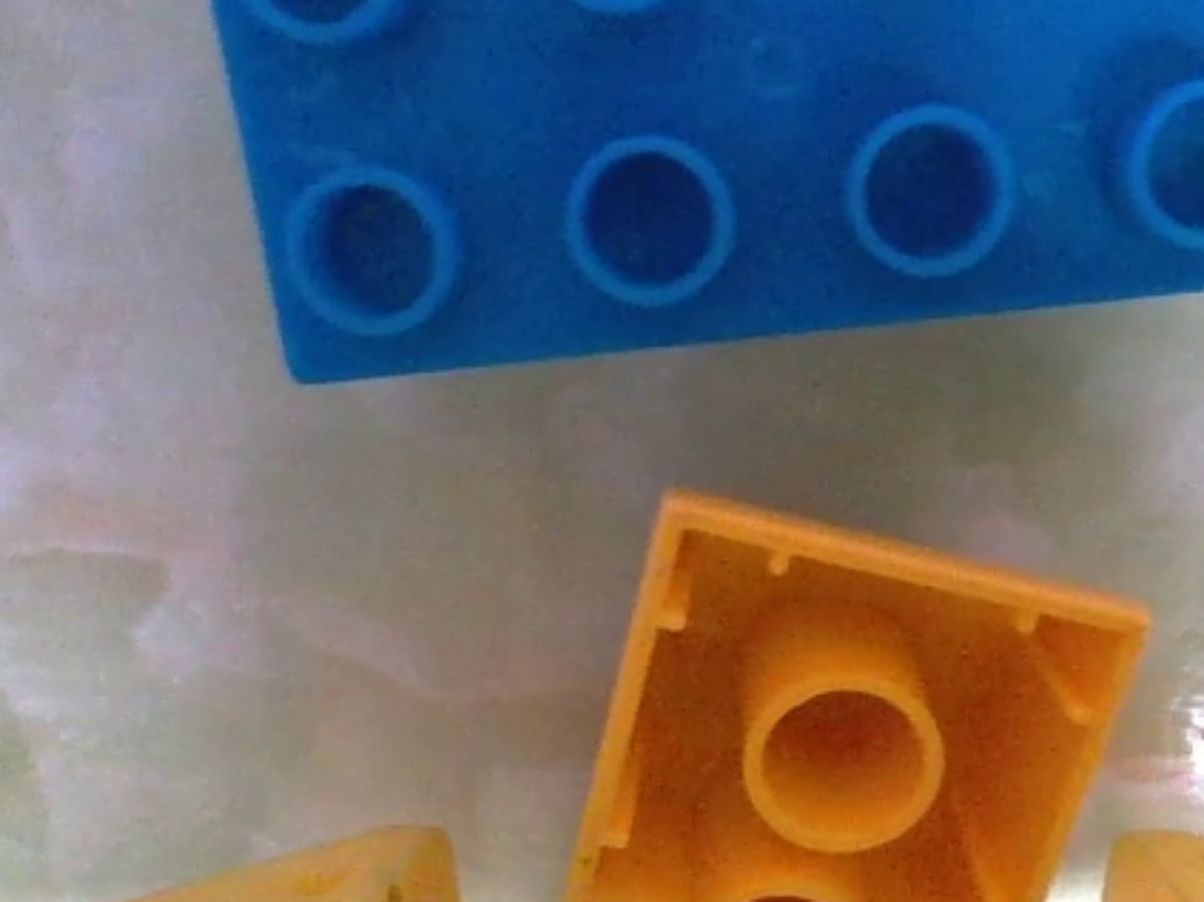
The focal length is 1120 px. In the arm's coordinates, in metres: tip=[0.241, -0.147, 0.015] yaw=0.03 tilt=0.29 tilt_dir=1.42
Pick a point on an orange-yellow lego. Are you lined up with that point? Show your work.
Orange-yellow lego: pixel (821, 866)
Spot straight below the gripper: (778, 815)
Gap right in the image ~ 0.002 m
Gap up in the image ~ 0.005 m, ignoring height (the point only appears below the landing spot because of the viewpoint)
Image right, in the arm's axes = (cos(yaw), sin(yaw)) = (cos(0.03), sin(0.03)) = (1.000, 0.030)
Image up, in the arm's axes = (-sin(yaw), cos(yaw)) = (-0.030, 1.000)
Move = gap right * image right + gap up * image up = 0.002 * (1.000, 0.030) + 0.005 * (-0.030, 1.000) = (0.002, 0.005) m
Goal = tip + move = (0.241, -0.147) + (0.002, 0.005) = (0.243, -0.142) m
Length of the move = sqrt(0.002**2 + 0.005**2) = 0.005 m
Lined up (within 0.02 m)? 0.005 < 0.02, so yes
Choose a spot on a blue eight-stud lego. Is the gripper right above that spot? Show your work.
Blue eight-stud lego: pixel (767, 69)
Spot straight below the gripper: (778, 815)
Gap right in the image ~ -0.001 m
Gap up in the image ~ 0.058 m
Image right, in the arm's axes = (cos(yaw), sin(yaw)) = (cos(0.03), sin(0.03)) = (1.000, 0.030)
Image up, in the arm's axes = (-sin(yaw), cos(yaw)) = (-0.030, 1.000)
Move = gap right * image right + gap up * image up = -0.001 * (1.000, 0.030) + 0.058 * (-0.030, 1.000) = (-0.003, 0.058) m
Goal = tip + move = (0.241, -0.147) + (-0.003, 0.058) = (0.238, -0.089) m
Length of the move = sqrt((-0.003)**2 + 0.058**2) = 0.058 m
Lined up (within 0.02 m)? 0.058 >= 0.02, so no
